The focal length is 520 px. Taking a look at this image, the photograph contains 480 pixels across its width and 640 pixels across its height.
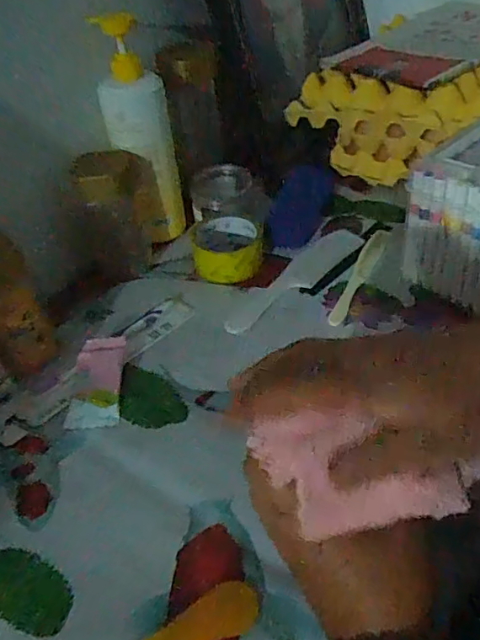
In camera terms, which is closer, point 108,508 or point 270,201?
point 108,508

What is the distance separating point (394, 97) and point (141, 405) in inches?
19.49

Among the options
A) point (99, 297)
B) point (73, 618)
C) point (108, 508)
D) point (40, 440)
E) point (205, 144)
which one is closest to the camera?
point (73, 618)

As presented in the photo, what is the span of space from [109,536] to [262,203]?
1.588 ft

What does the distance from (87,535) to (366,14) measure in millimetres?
920

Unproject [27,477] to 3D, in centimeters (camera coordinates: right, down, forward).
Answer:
(-19.0, 14.1, 46.1)

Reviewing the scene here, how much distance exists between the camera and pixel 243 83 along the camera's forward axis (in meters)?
0.738

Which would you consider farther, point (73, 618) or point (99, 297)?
point (99, 297)

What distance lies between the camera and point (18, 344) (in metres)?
0.522

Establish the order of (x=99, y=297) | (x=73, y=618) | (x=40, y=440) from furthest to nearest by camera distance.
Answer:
(x=99, y=297)
(x=40, y=440)
(x=73, y=618)

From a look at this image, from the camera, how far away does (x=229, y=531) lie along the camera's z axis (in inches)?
15.70

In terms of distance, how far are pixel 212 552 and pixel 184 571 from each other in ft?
0.081

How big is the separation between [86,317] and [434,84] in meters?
0.510

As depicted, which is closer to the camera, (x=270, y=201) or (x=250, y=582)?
(x=250, y=582)

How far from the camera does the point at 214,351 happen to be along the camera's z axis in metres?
0.551

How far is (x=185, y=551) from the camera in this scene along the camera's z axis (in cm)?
39.7

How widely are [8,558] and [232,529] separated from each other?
0.591 ft

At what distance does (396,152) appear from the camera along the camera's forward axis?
731 mm

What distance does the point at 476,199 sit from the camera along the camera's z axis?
48.4 cm

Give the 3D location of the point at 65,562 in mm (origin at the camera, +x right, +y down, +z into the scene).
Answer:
(-136, 189, 402)

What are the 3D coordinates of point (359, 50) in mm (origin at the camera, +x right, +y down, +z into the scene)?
(173, -391, 747)

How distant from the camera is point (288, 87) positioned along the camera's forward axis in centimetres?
76.8

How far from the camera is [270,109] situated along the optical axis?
759mm
